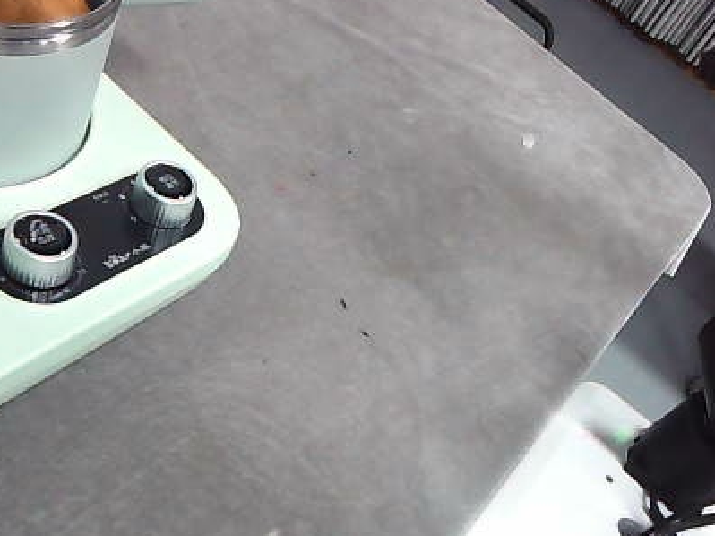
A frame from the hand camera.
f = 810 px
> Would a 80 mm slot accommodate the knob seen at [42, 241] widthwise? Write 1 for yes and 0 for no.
1
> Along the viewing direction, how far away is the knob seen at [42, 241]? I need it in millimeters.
384
